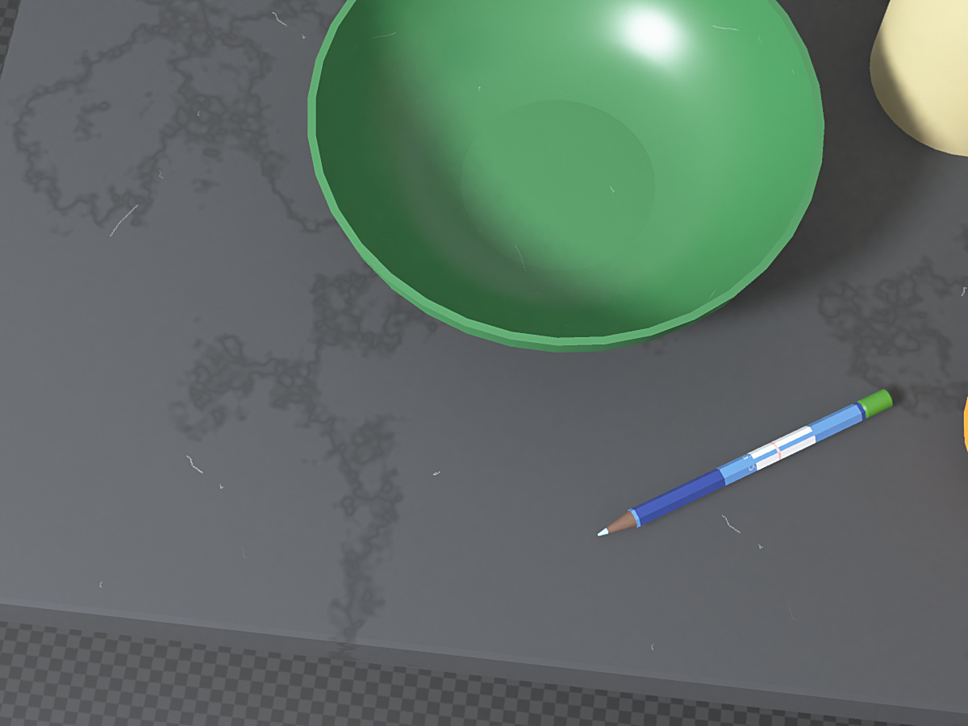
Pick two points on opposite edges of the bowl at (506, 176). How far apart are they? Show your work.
Actual size ≈ 18.4 cm
Edge pixels: (316, 176), (817, 176)
Size in pixels = 817 − 316 = 501 px
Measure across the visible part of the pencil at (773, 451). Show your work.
Actual size ≈ 12.5 cm
Edge pixels: (598, 535), (891, 396)
Size in pixels = √((891 − 598)² + (535 − 396)²) = 324 px
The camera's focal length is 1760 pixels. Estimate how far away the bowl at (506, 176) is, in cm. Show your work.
Distance from the camera = focal length × actual size ÷ size in pixels = 1760 × 18.4 ÷ 501 = 64.6 cm
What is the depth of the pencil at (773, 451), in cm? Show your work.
Distance from the camera = focal length × actual size ÷ size in pixels = 1760 × 12.5 ÷ 324 = 67.9 cm
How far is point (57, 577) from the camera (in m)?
0.64
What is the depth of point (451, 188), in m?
0.71
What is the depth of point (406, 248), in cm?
67.8
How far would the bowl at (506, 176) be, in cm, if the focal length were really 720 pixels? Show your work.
Distance from the camera = focal length × actual size ÷ size in pixels = 720 × 18.4 ÷ 501 = 26.4 cm
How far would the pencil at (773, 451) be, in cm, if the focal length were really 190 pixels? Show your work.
Distance from the camera = focal length × actual size ÷ size in pixels = 190 × 12.5 ÷ 324 = 7.3 cm
